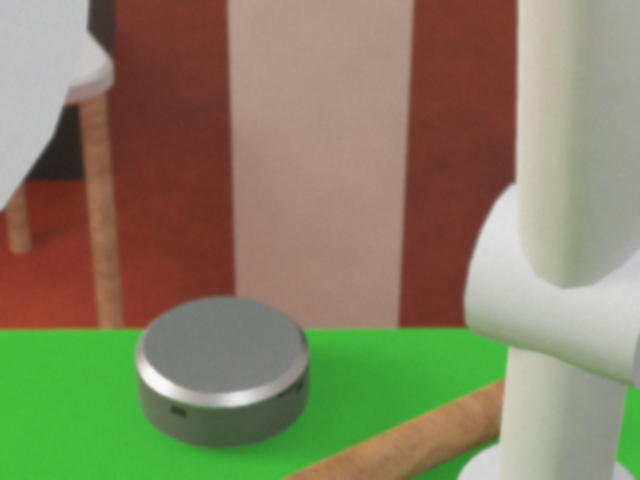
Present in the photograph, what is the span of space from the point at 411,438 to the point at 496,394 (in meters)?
0.052

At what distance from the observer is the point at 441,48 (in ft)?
8.666

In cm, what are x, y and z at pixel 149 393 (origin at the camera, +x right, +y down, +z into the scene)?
(-8.1, 7.3, 73.0)

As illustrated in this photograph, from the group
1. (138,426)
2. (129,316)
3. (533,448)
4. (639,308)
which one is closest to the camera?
(639,308)

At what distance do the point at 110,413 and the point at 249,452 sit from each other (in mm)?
75

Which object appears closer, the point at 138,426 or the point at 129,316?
the point at 138,426

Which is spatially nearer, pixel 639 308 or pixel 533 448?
pixel 639 308

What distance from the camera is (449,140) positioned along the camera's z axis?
238.2cm

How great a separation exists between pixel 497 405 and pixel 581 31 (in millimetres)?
279

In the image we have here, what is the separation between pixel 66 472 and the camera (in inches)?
28.37

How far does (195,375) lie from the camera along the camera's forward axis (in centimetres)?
72.6

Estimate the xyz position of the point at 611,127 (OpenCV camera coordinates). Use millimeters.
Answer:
(98, -38, 514)

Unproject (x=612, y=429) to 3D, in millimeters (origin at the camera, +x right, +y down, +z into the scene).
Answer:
(118, 76, 617)

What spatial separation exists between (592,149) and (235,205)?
124.9 centimetres

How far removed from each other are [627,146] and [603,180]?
15 millimetres

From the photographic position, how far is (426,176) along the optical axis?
229.3 cm

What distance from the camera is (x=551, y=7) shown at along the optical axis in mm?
488

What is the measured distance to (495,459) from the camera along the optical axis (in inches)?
26.70

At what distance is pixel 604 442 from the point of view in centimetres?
61.9

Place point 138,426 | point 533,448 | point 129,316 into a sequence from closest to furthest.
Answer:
point 533,448
point 138,426
point 129,316

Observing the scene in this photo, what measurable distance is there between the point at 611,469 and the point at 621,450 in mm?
102

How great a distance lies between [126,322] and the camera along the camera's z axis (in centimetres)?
198.8

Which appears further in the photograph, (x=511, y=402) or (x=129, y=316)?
(x=129, y=316)
